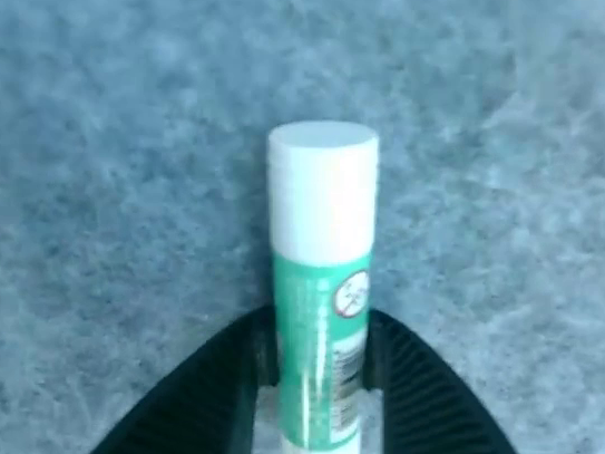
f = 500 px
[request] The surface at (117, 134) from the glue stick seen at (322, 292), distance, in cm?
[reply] Looks like 5.3 centimeters.
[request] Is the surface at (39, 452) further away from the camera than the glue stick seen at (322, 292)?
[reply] Yep.
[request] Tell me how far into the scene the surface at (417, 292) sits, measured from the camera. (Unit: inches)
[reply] Somewhere near 4.6 inches.
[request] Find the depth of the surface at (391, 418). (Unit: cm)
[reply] Estimated at 8.9 centimeters.
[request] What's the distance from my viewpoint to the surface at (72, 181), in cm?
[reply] 11.0 centimeters.
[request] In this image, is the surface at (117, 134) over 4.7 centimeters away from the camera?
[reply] Yep.
